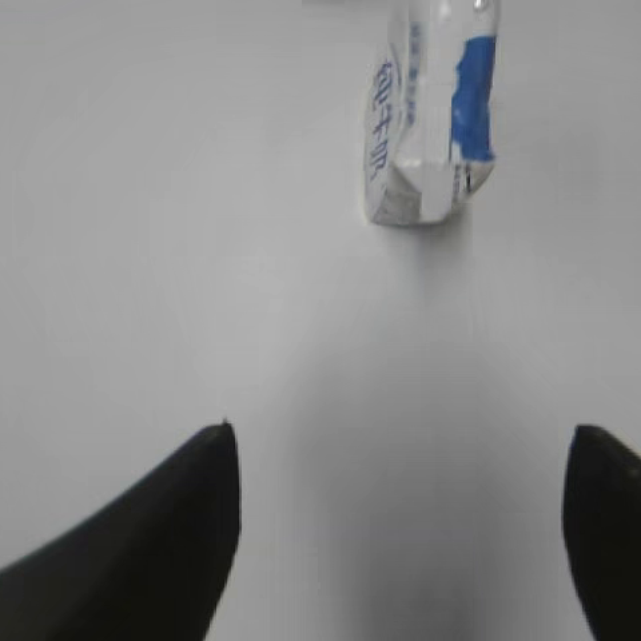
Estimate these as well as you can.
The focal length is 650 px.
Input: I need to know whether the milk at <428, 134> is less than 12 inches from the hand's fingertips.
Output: yes
